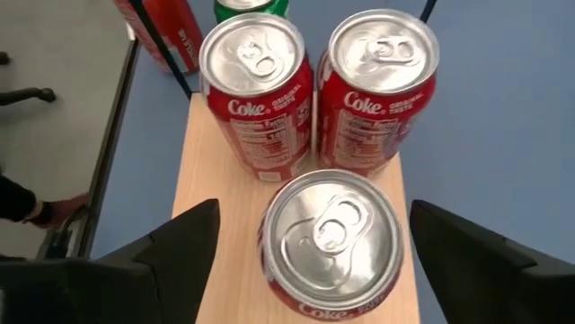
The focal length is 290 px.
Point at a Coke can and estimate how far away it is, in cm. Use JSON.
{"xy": [380, 59], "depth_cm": 14.4}
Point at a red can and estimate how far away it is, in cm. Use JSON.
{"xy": [171, 13], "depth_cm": 27.8}
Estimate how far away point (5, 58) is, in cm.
137.7
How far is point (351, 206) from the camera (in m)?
0.12
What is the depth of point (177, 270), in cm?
7.3
